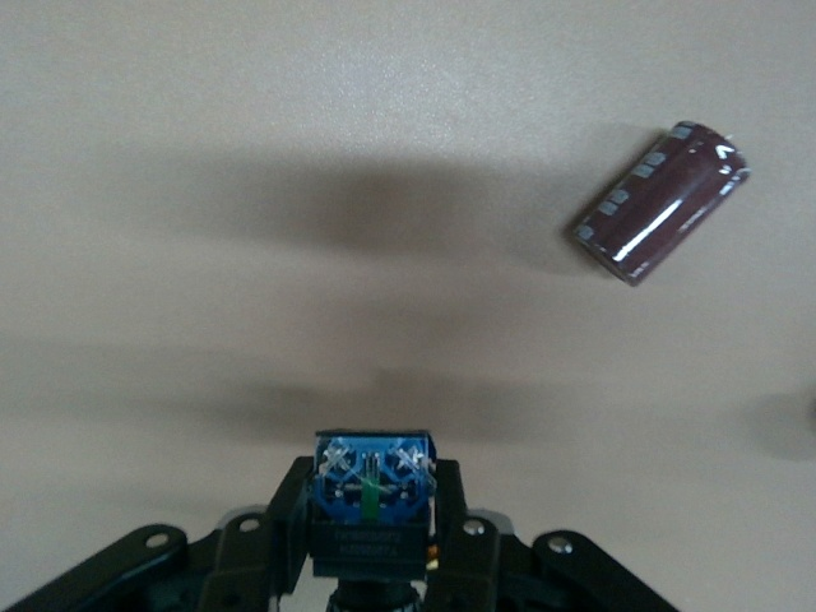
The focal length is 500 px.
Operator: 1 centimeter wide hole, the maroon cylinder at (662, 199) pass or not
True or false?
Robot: false
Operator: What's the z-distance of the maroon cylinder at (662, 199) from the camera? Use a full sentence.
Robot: In this image, the depth of the maroon cylinder at (662, 199) is roughly 16.1 centimeters.
